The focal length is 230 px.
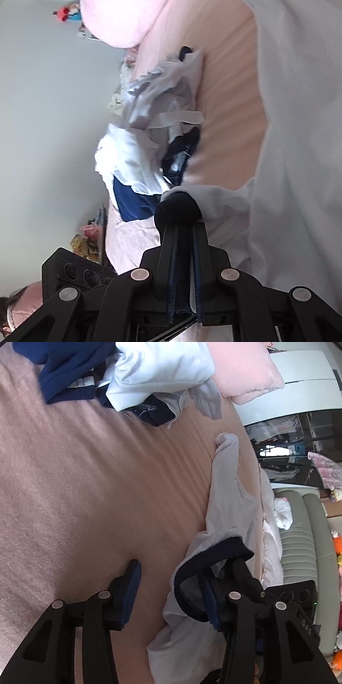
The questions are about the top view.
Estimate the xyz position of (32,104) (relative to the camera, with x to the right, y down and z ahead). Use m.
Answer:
(-1.362, -0.641, 1.907)

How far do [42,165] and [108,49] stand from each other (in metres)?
1.46

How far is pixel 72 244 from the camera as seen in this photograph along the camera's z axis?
72.49 inches

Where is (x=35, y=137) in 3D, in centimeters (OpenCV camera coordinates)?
(-126.4, -30.4, 187.9)

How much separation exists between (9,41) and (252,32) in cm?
290.1

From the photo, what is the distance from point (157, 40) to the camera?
70.3cm

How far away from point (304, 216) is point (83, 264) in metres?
0.20

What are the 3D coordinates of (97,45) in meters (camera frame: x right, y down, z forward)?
(-0.852, -1.416, 2.269)

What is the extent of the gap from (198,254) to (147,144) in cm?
18.8

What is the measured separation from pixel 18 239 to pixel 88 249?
0.69 meters

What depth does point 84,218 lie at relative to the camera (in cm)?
194.8

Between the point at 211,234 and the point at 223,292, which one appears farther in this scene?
the point at 211,234

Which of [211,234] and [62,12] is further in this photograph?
[62,12]

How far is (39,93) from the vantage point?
1947 millimetres

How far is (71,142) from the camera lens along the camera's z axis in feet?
6.57

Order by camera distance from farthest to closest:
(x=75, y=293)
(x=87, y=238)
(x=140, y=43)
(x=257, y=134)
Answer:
(x=87, y=238)
(x=140, y=43)
(x=257, y=134)
(x=75, y=293)

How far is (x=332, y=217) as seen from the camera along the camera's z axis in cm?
7.2

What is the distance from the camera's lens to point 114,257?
694mm

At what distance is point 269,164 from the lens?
0.12 m

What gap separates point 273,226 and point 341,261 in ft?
0.15

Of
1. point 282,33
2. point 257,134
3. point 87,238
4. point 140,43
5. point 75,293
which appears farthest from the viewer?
point 87,238

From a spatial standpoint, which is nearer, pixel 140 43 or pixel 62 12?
pixel 140 43

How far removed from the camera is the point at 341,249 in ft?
0.21
